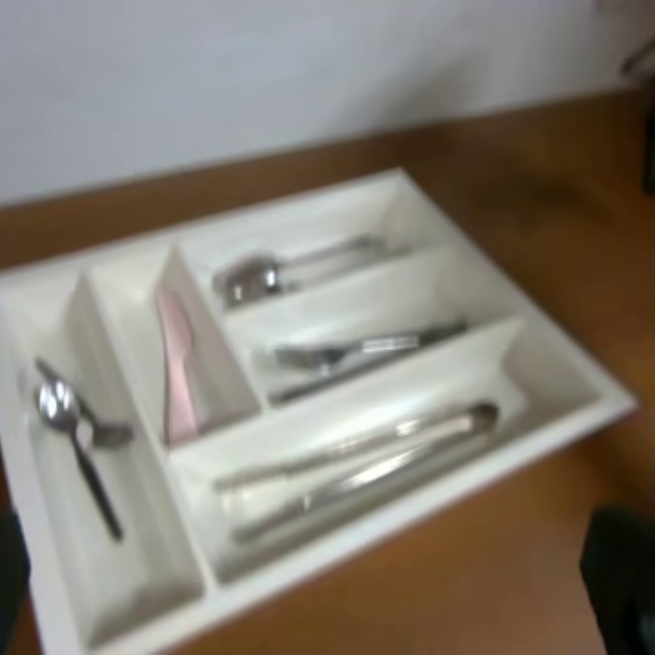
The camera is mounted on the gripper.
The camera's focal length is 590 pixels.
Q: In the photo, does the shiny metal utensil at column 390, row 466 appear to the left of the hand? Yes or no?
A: no
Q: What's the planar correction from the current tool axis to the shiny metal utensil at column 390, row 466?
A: The gripper should go 6.2 cm to the right and 22.2 cm down.
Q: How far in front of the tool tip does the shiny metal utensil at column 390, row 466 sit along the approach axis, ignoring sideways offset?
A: 28.9 cm more.
